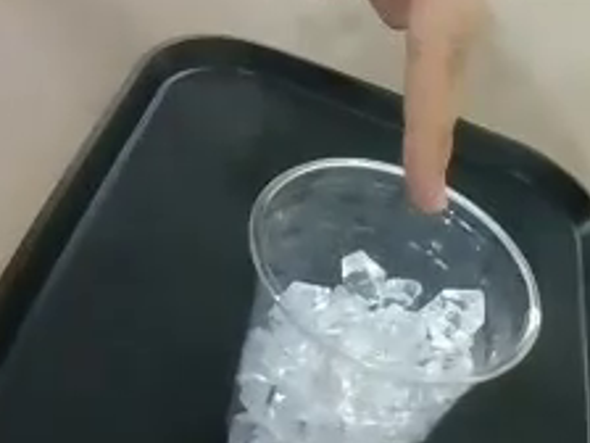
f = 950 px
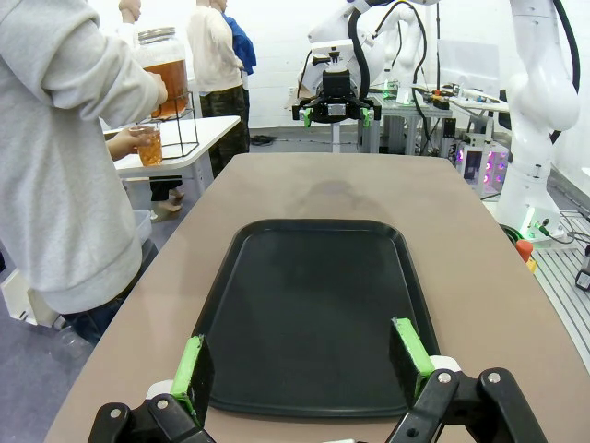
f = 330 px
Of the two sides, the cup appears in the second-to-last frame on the right.
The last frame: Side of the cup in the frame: left.
